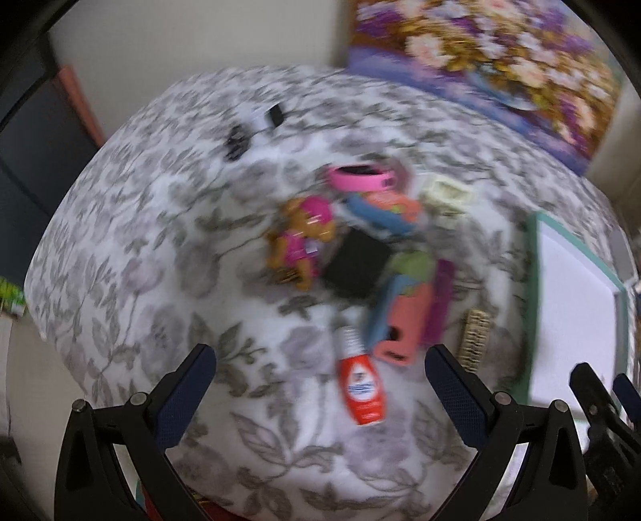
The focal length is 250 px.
The red bottle at (361, 385) and the salmon-coloured case at (405, 326): distance in centimeters?
Answer:
It's about 5.4 cm.
Please determine whether the salmon-coloured case at (405, 326) is closer to the camera than point (506, 177). (Y/N)
Answer:
Y.
Not the pixel distance, the real one: how far is point (452, 278) from point (356, 198) in centimeters?
Answer:
approx 11.4 cm
From the camera, how far is the red bottle at (361, 385) in centimeters?
Answer:
It's roughly 15.8 cm from the lens.
What's the 3D distance point (329, 316) to point (196, 309) in centimeters?
Answer:
About 11.9 cm apart.
Looking at this photo, is point (329, 316) or point (376, 130) farther from where the picture was taken?
Answer:
Farther: point (376, 130)
